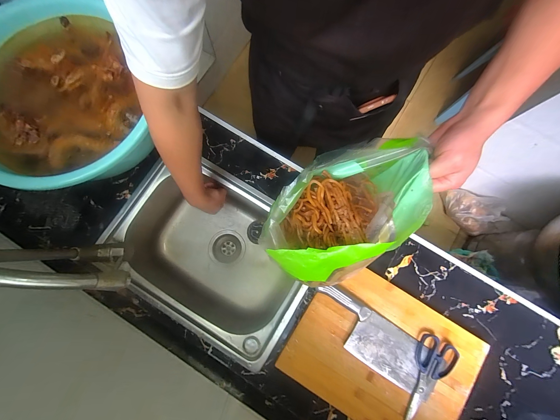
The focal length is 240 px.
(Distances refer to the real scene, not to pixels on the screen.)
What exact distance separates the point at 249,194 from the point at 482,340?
576mm

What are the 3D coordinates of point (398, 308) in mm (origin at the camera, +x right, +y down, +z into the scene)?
(247, 205, 494)

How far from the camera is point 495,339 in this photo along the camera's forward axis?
48.9 cm

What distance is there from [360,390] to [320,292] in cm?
19.7

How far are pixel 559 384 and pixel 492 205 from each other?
82.6 cm

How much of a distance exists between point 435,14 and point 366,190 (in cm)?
28.3

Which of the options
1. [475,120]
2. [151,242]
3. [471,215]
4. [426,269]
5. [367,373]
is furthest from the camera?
[471,215]

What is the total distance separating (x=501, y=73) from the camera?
0.967ft

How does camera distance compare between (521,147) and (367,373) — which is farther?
(521,147)

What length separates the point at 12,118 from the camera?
1.416 feet

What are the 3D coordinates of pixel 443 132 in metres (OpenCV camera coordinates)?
(0.230, -0.109, 0.335)

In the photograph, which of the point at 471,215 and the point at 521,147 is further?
the point at 471,215

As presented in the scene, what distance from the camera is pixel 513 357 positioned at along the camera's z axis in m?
0.48

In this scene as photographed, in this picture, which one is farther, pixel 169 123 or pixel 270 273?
pixel 270 273

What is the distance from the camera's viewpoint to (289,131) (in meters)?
0.54

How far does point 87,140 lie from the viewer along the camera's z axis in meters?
0.45

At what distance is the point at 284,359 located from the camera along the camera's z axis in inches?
18.85

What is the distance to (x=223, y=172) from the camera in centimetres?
56.6

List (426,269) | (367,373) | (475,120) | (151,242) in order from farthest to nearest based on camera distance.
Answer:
1. (151,242)
2. (426,269)
3. (367,373)
4. (475,120)

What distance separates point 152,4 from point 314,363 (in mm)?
586

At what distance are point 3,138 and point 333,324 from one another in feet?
2.38

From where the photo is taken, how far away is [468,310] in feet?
1.69

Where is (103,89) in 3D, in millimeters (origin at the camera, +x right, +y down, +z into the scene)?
(-346, -235, 463)
